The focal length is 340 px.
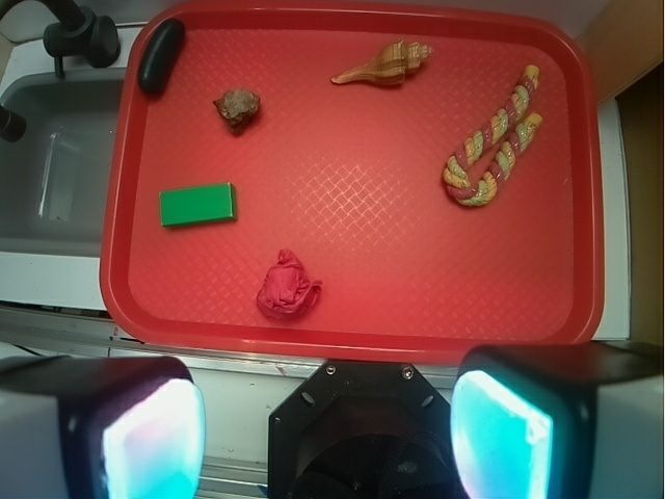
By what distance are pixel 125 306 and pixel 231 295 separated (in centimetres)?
8.9

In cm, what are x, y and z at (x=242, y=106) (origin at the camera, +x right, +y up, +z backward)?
(-6.1, 12.3, -28.1)

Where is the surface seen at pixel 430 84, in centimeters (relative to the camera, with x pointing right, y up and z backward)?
(10.2, 15.1, -29.9)

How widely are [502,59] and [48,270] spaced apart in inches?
18.14

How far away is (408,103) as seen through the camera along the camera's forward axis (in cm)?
29.8

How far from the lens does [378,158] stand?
29.4 cm

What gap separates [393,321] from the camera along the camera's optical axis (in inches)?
11.10

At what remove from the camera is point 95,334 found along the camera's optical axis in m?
0.292

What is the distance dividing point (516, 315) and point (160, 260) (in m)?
0.306

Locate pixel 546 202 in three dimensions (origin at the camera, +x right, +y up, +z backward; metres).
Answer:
(0.200, 0.045, -0.287)

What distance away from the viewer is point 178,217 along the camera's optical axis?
28.6 cm

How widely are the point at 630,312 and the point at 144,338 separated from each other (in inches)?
16.58

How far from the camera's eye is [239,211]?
0.964ft

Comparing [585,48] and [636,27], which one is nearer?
[636,27]

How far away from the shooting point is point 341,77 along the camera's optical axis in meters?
0.298

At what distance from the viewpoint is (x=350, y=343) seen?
27.1cm

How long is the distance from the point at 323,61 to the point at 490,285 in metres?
0.244

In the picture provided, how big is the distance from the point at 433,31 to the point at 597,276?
0.258 m

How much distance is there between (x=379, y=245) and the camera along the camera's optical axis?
0.288 metres
